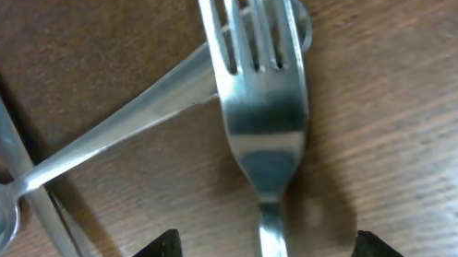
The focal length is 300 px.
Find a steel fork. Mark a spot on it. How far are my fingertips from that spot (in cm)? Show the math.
Where the fingertips would meet: pixel (265, 245), depth: about 9.5 cm
Steel fork: pixel (261, 83), depth: about 8.2 cm
Forward = object depth - fingertip depth = 8.2 - 9.5 = -1.3 cm
Right of the fingertips: about -0.1 cm
Down from the fingertips: about -4.9 cm
Straight-line distance = sqrt(forward^2 + right^2 + down^2) = sqrt((-1.3)^2 + (-0.1)^2 + (-4.9)^2) = 5.1 cm
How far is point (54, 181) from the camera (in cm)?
11.6
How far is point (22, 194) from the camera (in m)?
0.12
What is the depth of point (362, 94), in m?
0.09
